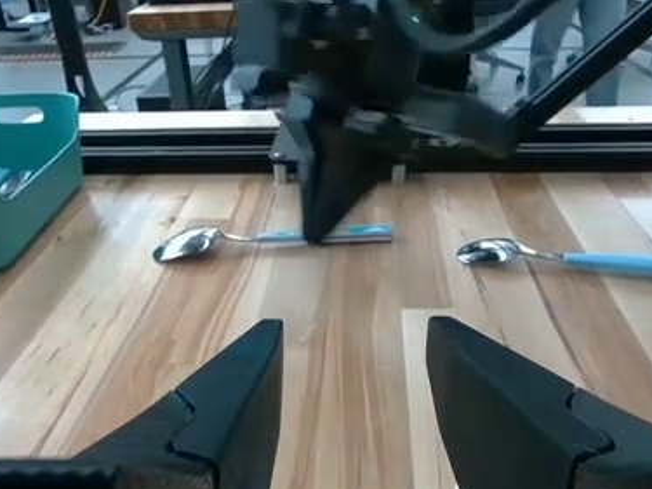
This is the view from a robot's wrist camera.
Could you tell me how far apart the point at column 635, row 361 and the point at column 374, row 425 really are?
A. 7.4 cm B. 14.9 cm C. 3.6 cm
B
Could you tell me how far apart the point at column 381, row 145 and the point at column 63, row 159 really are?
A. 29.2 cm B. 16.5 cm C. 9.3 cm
A
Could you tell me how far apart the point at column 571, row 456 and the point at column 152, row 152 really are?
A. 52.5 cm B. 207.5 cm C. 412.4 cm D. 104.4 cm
A
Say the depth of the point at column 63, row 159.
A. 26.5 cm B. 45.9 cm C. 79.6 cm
B
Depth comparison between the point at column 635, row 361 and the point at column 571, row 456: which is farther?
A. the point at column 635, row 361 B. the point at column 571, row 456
A
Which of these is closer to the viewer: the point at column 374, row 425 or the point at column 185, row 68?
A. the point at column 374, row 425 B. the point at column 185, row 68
A
